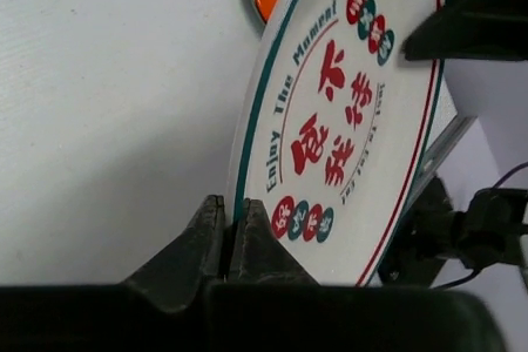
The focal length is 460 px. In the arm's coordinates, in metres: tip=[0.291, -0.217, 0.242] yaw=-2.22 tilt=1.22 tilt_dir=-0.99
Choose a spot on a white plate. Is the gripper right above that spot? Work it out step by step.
White plate: at (336, 122)
Where the gripper would land: (28, 230)
Gap right in the image ~ 0.067 m
Gap up in the image ~ 0.044 m
Image right, in the arm's axes = (cos(yaw), sin(yaw)) = (cos(-2.22), sin(-2.22)) = (-0.605, -0.797)
Image up, in the arm's axes = (-sin(yaw), cos(yaw)) = (0.797, -0.605)
Move = gap right * image right + gap up * image up = 0.067 * (-0.605, -0.797) + 0.044 * (0.797, -0.605) = (-0.005, -0.080) m
Target = tip + move = (0.291, -0.217) + (-0.005, -0.080) = (0.286, -0.297) m
Length of the move = sqrt((-0.005)**2 + (-0.080)**2) = 0.080 m
Lined up (within 0.02 m)? 0.080 >= 0.02, so no
